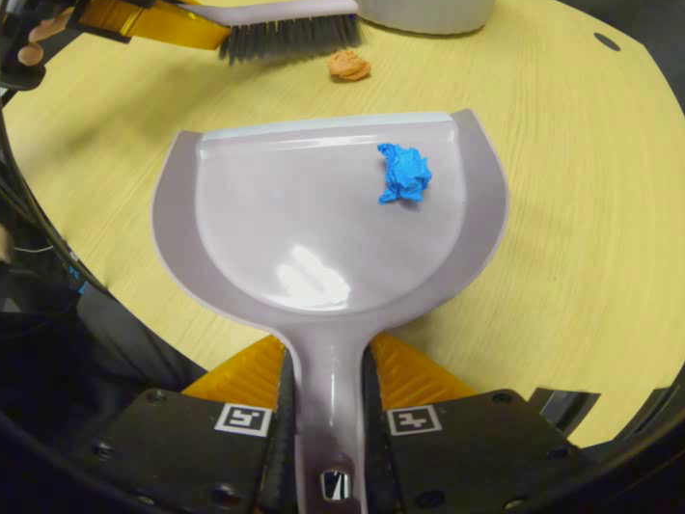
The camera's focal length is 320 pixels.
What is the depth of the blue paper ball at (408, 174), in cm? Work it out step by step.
Physical size ≈ 2.2 cm
Opposite edges: (384, 174), (431, 174)
Size in the image = 431 − 384 = 47 px
Depth = focal length × physical size / size in the image = 320 × 2.2 / 47 = 15.0 cm
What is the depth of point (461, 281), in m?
0.12
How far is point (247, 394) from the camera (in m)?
0.09
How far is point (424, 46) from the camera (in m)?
0.22
